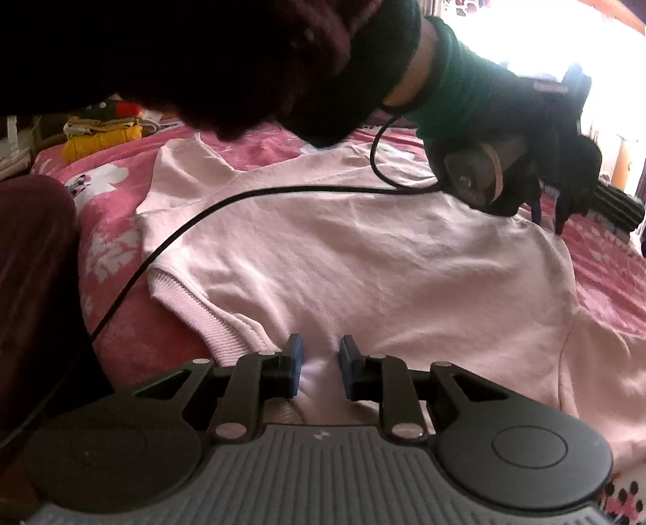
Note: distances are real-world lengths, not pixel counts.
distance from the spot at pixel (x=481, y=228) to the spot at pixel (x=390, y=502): 25.8 centimetres.
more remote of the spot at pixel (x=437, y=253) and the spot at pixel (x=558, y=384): The spot at pixel (x=437, y=253).
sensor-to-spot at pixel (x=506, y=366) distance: 12.6 centimetres.
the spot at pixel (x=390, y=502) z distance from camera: 3.6 centimetres.
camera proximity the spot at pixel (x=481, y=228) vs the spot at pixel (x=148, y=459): The spot at pixel (x=148, y=459).
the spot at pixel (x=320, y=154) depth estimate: 37.0 centimetres.
